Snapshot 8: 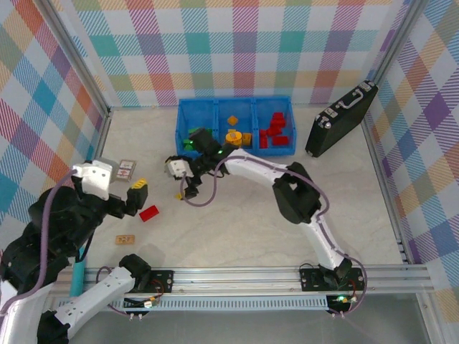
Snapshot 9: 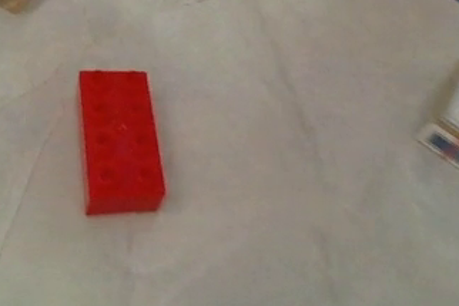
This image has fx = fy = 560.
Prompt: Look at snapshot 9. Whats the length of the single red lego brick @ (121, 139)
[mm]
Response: I'd put the single red lego brick @ (121, 139) at 64 millimetres.

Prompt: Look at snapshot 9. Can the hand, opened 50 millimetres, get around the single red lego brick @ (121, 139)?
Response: yes

